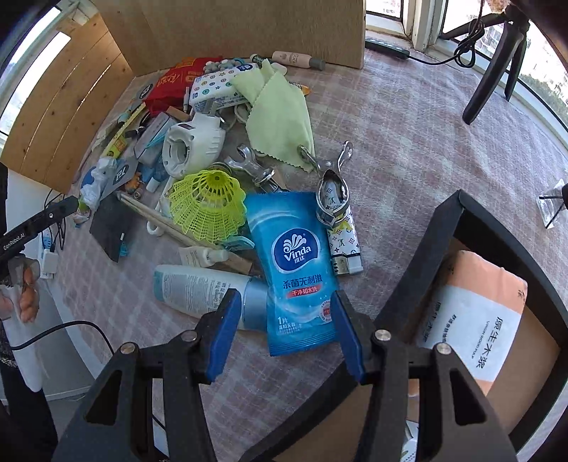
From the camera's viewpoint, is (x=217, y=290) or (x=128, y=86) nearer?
(x=217, y=290)

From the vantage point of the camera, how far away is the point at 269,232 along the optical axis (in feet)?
0.52

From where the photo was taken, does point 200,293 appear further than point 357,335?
Yes

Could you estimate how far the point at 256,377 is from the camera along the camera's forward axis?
6.71 inches

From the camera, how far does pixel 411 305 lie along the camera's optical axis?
4.44 inches

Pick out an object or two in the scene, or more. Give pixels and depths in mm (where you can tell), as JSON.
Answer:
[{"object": "tissue pack", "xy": [472, 320]}, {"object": "blue wipe packet", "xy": [295, 270], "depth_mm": 157}, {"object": "black box", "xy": [419, 270], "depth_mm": 123}]

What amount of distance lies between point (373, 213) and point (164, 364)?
17.5 centimetres

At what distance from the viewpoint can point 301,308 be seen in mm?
151

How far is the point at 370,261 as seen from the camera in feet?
0.54

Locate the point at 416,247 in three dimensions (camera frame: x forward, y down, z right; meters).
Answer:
(0.159, 0.009, 0.110)

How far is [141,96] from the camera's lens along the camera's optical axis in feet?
0.94

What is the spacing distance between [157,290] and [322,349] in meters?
0.16

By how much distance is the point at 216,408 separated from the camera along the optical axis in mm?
173

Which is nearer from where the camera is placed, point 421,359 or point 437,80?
point 421,359

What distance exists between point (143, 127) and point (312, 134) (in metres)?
0.27

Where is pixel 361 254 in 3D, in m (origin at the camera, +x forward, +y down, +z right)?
(0.168, 0.014, 0.061)

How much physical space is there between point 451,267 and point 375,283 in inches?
2.50

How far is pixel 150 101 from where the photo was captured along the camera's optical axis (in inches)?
8.89
